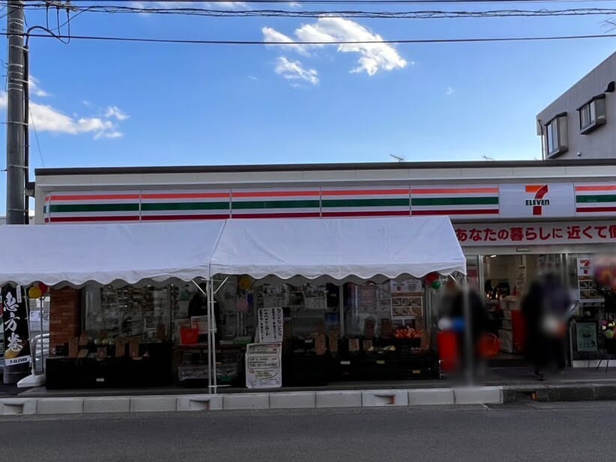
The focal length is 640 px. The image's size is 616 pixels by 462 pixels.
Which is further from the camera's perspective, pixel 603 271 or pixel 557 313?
pixel 603 271

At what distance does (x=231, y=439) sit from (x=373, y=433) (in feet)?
5.59

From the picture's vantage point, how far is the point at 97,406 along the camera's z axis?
33.2ft

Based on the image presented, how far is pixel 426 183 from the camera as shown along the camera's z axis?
12.5 metres

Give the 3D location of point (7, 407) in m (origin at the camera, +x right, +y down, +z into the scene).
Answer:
(-4.59, 2.71, 10.11)

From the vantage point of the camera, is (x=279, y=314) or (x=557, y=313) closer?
(x=557, y=313)

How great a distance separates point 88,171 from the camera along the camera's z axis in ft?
41.8

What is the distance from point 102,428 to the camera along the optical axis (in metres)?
8.67

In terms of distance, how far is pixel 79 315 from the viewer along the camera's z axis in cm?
1247

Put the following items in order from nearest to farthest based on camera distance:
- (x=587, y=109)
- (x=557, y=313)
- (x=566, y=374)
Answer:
(x=557, y=313) → (x=566, y=374) → (x=587, y=109)

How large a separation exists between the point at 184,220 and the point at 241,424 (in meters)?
4.82

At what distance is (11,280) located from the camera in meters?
10.1

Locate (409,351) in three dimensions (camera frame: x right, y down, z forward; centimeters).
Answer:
(183, 217, 1143)

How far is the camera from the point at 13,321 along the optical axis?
1248cm

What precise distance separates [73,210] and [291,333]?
480cm

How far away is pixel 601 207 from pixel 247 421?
26.2ft

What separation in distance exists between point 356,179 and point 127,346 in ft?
17.3

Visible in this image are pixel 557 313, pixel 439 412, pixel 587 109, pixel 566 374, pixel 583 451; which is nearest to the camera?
pixel 557 313

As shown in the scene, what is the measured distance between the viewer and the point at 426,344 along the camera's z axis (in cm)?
1166

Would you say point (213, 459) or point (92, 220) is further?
point (92, 220)

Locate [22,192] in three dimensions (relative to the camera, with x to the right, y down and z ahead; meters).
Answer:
(-5.51, -0.75, 12.84)

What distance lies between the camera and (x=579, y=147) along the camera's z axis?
30034 mm

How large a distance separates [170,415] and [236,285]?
3.61m
